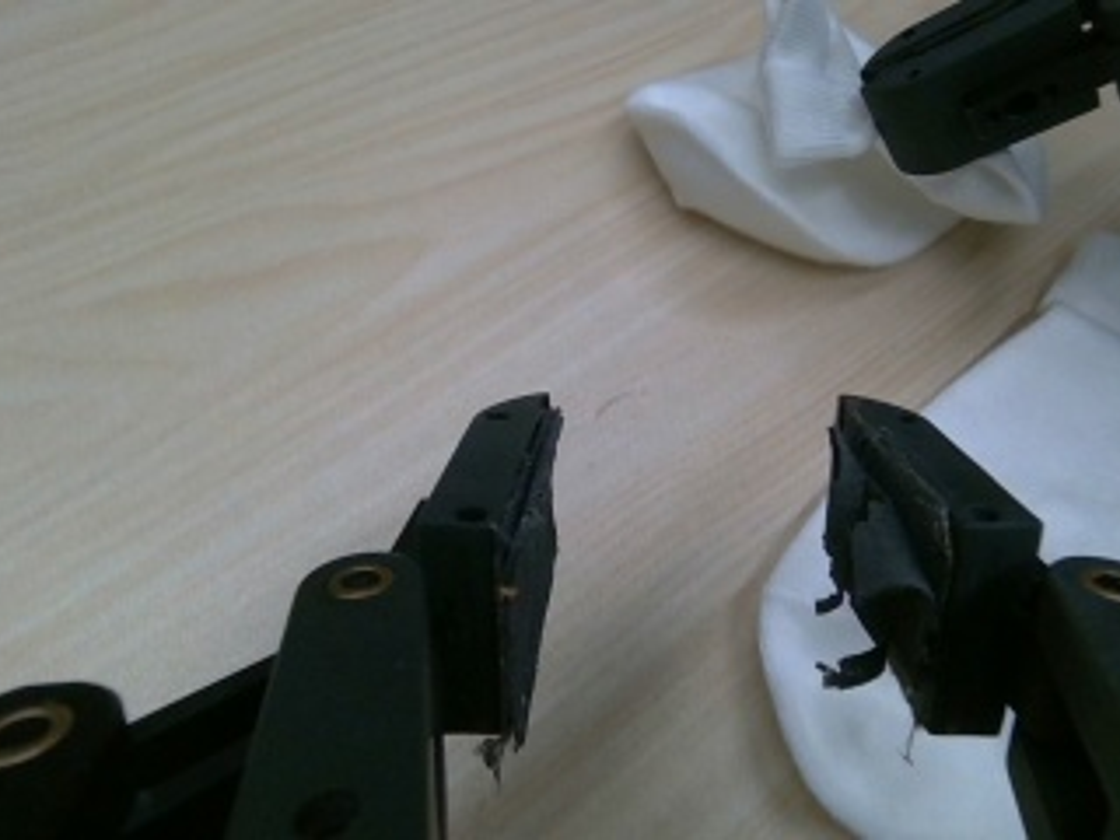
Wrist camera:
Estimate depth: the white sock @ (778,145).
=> ~170 millimeters
